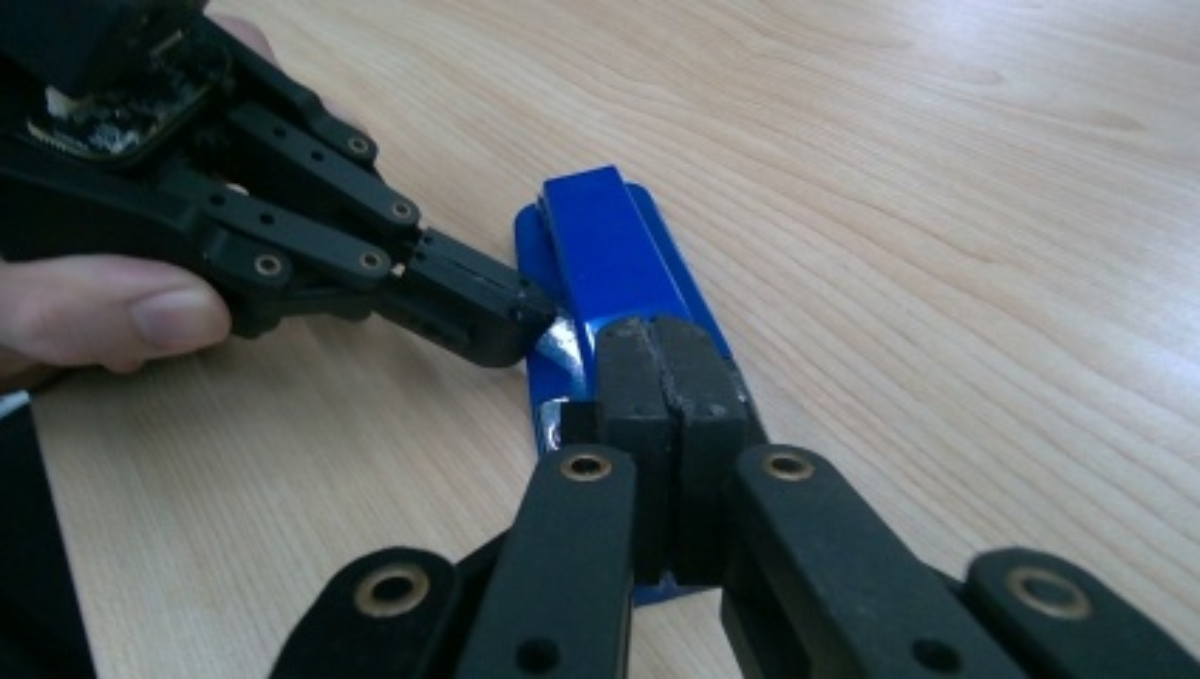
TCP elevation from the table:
0.06 meters
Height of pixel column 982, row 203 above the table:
0.00 meters
